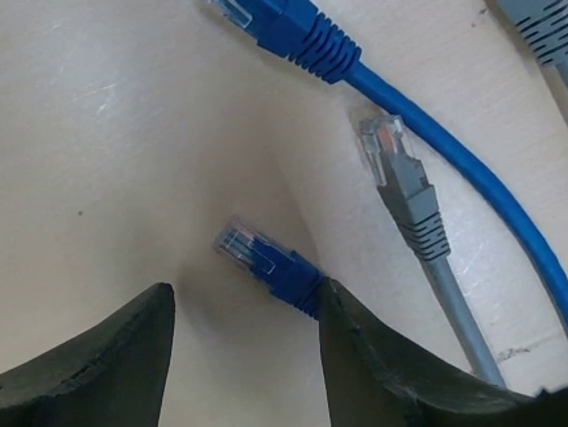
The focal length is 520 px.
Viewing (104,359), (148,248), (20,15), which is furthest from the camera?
(148,248)

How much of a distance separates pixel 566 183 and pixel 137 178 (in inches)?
4.76

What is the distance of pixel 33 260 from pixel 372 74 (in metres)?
0.111

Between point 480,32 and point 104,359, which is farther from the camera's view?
point 480,32

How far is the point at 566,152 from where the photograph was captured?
146mm

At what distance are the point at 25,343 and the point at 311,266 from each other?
0.095 meters

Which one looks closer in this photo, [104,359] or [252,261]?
[104,359]

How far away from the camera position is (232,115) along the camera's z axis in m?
0.142

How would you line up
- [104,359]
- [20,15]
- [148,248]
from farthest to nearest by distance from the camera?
1. [148,248]
2. [20,15]
3. [104,359]

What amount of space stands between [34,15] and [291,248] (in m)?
0.094

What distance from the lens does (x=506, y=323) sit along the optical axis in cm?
16.3

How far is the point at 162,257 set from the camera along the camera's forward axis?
0.154m

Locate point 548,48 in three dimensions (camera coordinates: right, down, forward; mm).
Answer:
(64, -40, 129)

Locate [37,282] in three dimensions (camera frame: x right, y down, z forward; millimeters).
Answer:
(-76, 21, 156)

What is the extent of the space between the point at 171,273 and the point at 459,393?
0.102 meters

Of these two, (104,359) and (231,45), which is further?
(231,45)

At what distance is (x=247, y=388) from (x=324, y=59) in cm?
10.5

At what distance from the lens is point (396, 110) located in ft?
0.449

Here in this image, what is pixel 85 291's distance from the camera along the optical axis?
0.157 m

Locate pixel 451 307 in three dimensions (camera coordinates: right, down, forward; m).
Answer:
(0.050, 0.029, 0.158)

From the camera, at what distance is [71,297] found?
158 millimetres

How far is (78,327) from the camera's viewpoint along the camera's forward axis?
161mm

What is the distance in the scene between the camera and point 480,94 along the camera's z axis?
0.463ft
